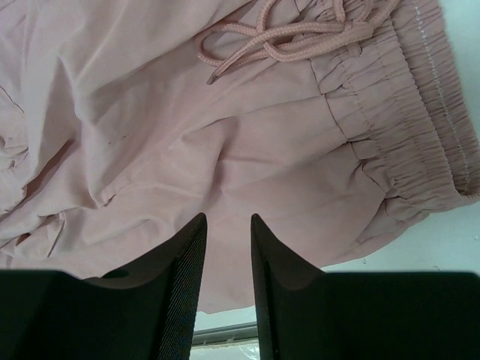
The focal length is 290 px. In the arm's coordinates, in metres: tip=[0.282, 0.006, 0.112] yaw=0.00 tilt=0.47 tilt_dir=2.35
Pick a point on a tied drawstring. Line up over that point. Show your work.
Tied drawstring: at (340, 33)
Spot straight below the gripper: (265, 157)
Error right in the image ≈ 0.036 m
Error up in the image ≈ 0.080 m
Image right, in the arm's axes = (cos(yaw), sin(yaw)) = (cos(0.00), sin(0.00)) = (1.000, 0.000)
Image up, in the arm's axes = (-sin(yaw), cos(yaw)) = (0.000, 1.000)
Move = error right * image right + error up * image up = 0.036 * (1.000, 0.000) + 0.080 * (0.000, 1.000) = (0.036, 0.080) m
New position = tip + move = (0.282, 0.006) + (0.036, 0.080) = (0.318, 0.086) m
Length of the move = sqrt(0.036^2 + 0.080^2) = 0.088 m
Lined up before moving (within 0.02 m)? 0.088 >= 0.02, so no
